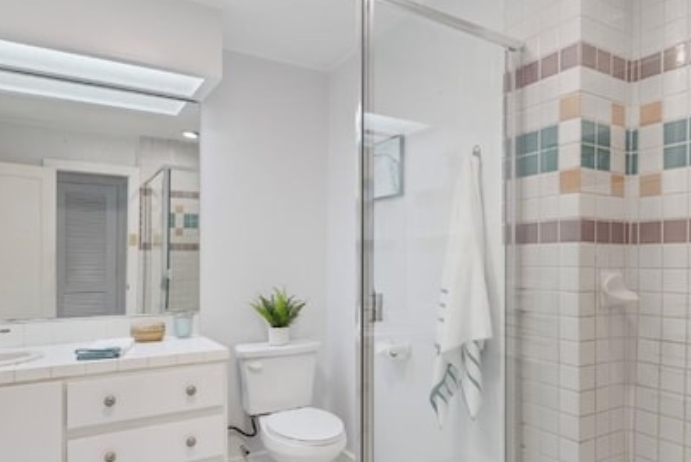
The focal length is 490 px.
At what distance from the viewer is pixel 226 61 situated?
271 cm

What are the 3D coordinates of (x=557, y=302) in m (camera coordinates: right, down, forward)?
(0.65, 0.22, 1.46)

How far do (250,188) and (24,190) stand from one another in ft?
3.30

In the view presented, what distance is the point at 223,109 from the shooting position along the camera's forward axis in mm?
2676

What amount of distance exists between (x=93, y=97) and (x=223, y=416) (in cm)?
156

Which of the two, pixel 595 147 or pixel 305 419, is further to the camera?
pixel 305 419

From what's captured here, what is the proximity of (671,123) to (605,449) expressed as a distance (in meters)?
1.01

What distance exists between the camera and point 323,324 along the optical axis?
2.87m

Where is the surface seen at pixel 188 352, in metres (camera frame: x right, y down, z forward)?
(-0.63, 0.50, 2.00)

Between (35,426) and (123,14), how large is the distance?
1.62 metres

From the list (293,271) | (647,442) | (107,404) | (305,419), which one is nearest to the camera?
(647,442)

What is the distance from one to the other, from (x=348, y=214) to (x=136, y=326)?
1.19m

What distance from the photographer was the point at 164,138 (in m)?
2.53

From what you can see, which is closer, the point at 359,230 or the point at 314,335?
the point at 359,230

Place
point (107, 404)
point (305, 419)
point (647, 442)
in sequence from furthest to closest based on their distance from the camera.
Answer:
point (305, 419), point (107, 404), point (647, 442)

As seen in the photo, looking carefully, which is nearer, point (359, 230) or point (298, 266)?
point (359, 230)

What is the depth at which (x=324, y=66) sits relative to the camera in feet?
9.58

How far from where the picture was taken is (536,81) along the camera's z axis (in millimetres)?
1571

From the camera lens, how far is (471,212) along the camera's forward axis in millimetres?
1622

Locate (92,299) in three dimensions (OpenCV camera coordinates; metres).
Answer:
(-1.16, 0.32, 2.32)

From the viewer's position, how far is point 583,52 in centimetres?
145

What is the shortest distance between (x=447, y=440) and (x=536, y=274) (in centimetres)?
65

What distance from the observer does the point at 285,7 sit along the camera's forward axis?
2.32 meters
